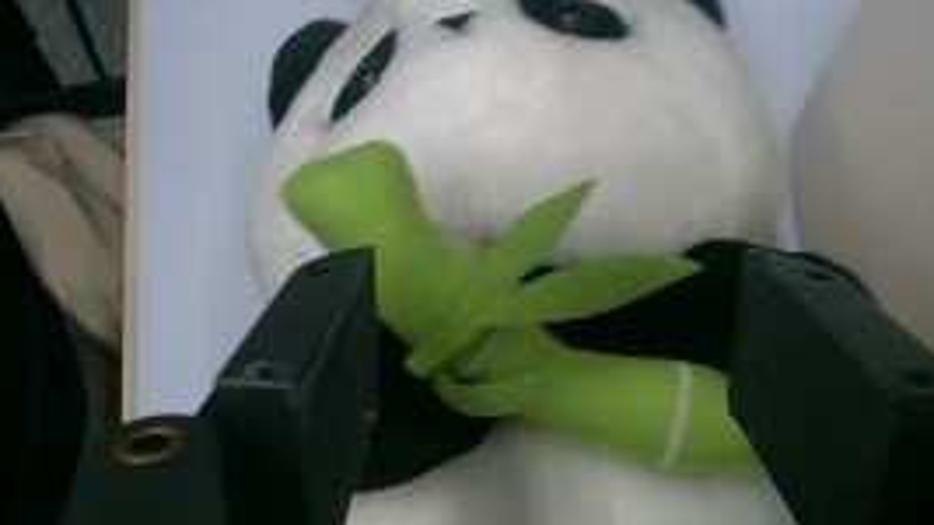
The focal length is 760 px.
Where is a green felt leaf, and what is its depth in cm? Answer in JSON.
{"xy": [599, 285], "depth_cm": 12.3}
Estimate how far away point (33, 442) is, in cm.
34.8
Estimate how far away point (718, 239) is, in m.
0.166
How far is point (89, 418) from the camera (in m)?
0.381
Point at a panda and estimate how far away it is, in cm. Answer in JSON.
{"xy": [540, 68], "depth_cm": 15.6}
